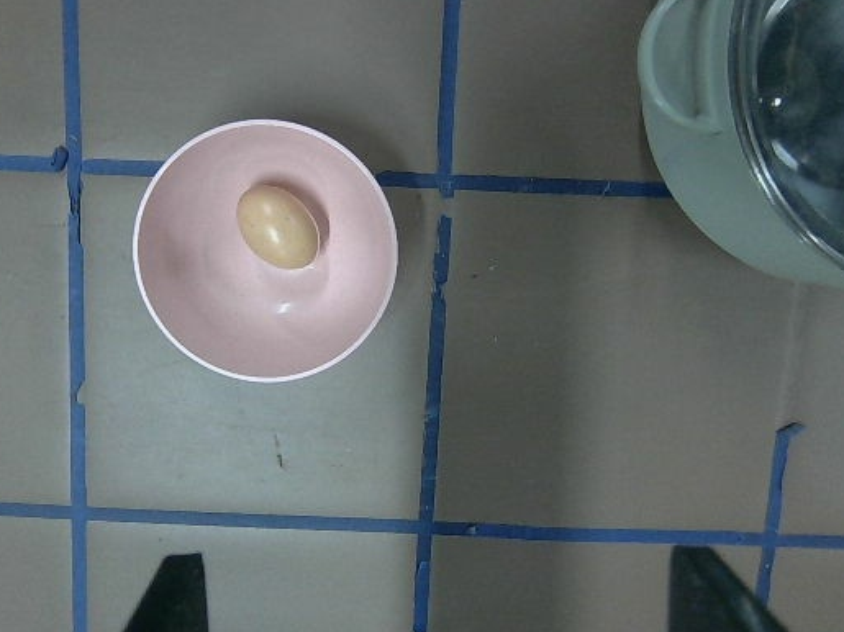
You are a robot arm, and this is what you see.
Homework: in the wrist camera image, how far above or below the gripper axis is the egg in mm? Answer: A correction of 67 mm up.
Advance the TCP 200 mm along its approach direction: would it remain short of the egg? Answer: yes
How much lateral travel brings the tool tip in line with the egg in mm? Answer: 69 mm left or so.
